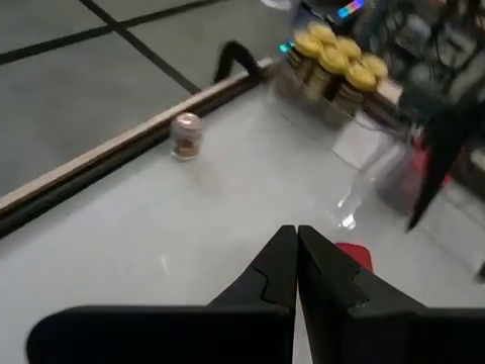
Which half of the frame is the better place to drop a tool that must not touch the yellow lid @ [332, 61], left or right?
Left.
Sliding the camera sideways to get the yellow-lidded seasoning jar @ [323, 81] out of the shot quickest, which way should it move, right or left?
Left.
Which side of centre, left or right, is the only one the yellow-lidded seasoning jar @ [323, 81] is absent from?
Left.
